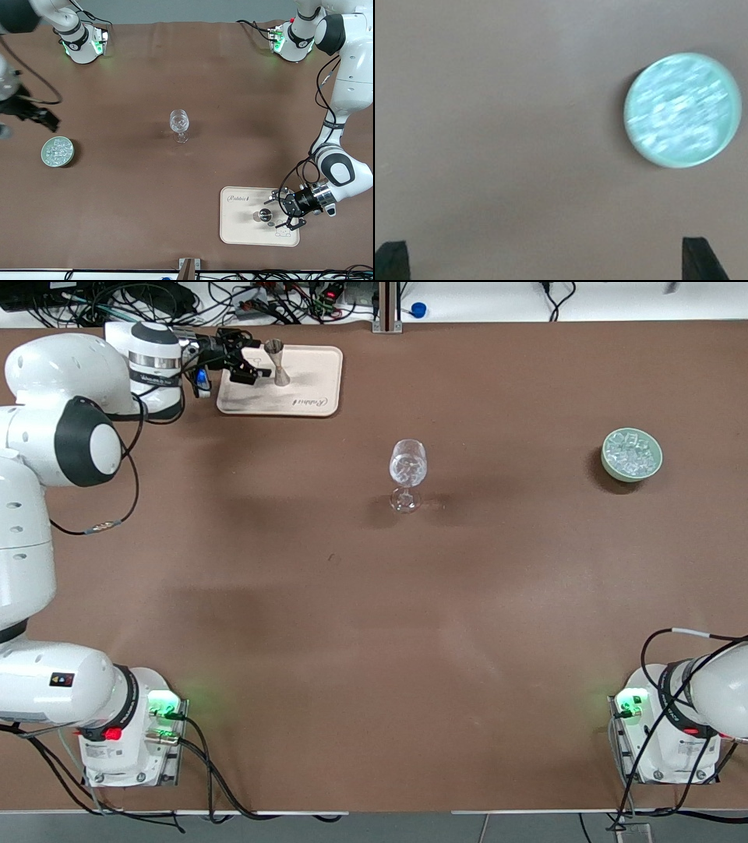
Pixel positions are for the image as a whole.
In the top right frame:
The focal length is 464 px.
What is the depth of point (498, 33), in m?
0.592
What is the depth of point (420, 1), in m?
0.586
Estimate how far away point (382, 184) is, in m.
0.596
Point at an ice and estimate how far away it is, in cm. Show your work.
Pixel: (684, 106)
Endpoints: (640, 152), (724, 68)
Size in pixels = sqrt((724 - 640)**2 + (152 - 68)**2) = 119 px
Actual size ~ 14.5 cm
Distance = focal length * actual size / size in pixels = 464 * 14.5 / 119 = 56.5 cm
